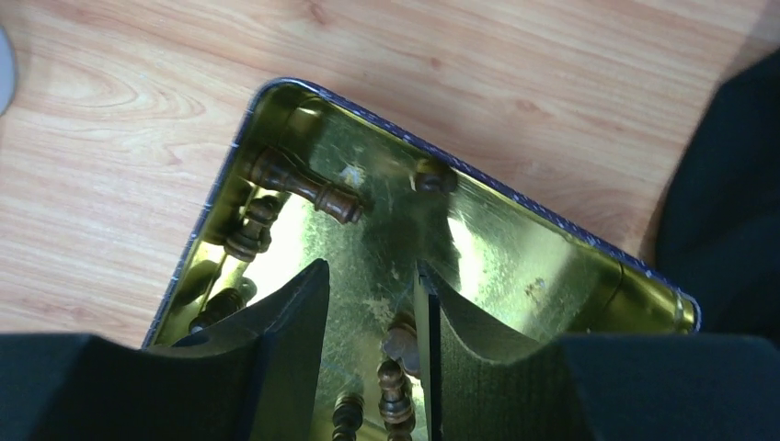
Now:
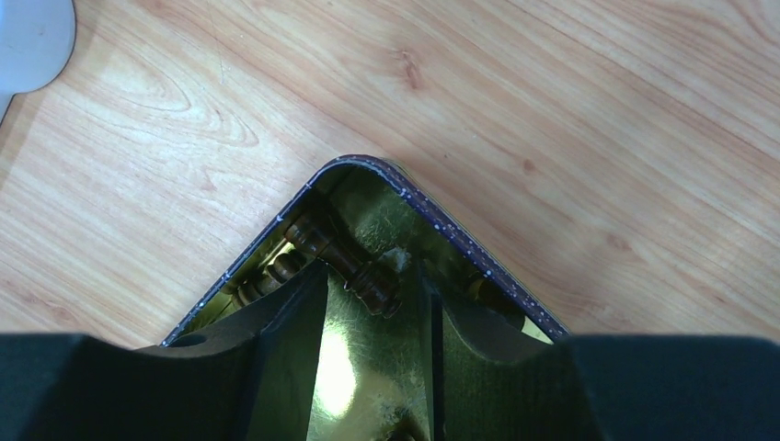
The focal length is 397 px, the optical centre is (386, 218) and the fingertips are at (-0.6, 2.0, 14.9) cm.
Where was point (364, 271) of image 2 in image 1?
[323, 190]
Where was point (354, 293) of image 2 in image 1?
[323, 213]
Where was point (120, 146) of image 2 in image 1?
[86, 148]
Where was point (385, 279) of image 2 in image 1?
[345, 194]
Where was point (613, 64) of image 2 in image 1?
out of view
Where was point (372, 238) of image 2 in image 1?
[326, 164]
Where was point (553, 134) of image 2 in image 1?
[446, 29]
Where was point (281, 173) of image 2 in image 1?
[233, 130]
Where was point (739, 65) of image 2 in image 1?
out of view
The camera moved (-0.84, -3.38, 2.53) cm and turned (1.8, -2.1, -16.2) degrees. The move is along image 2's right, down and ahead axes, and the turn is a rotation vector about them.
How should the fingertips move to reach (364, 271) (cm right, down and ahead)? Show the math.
Same point in image 1: (323, 190)
Lens distortion: small
With the camera's turn undone = (323, 190) rotated by (-1.8, 2.1, 16.2) degrees = (346, 188)
Parallax in y = 188 - 271 = -83 px
Pixels from centre = 188 - 218 = -30 px
Depth = (focal length * move down - pixels from centre * move ahead) / parallax = (397 * (-3.38) - (-30) * 2.53) / (-83) = (-1341.86 - (-75.9)) / (-83) = -1265.96 / (-83) = 15.3 cm
Right of the camera = (x - centre x) * depth / focal length = (364 - 386) * 15.3 / 397 = -0.8 cm
Down from the camera = (y - centre y) * depth / focal length = (271 - 218) * 15.3 / 397 = 2.0 cm
From the fingertips = (right, down, depth) - fingertips = (-0.8, 2.0, 15.3) - (-0.6, 2.0, 14.9) = (-0.2, 0.0, 0.4) cm
Would closing now pinch that exact spot? yes
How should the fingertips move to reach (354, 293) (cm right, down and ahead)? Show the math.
Same point in image 1: (323, 213)
Lens distortion: small
With the camera's turn undone = (323, 213) rotated by (-1.8, 2.1, 16.2) degrees = (340, 210)
Parallax in y = 210 - 293 = -83 px
Pixels from centre = 210 - 218 = -8 px
Depth = (focal length * move down - pixels from centre * move ahead) / parallax = (397 * (-3.38) - (-8) * 2.53) / (-83) = (-1341.86 - (-20.24)) / (-83) = -1321.62 / (-83) = 15.9 cm
Right of the camera = (x - centre x) * depth / focal length = (354 - 386) * 15.9 / 397 = -1.3 cm
Down from the camera = (y - centre y) * depth / focal length = (293 - 218) * 15.9 / 397 = 3.0 cm
From the fingertips = (right, down, depth) - fingertips = (-1.3, 3.0, 15.9) - (-0.6, 2.0, 14.9) = (-0.7, 1.0, 1.0) cm
Would closing now pinch that exact spot? maybe
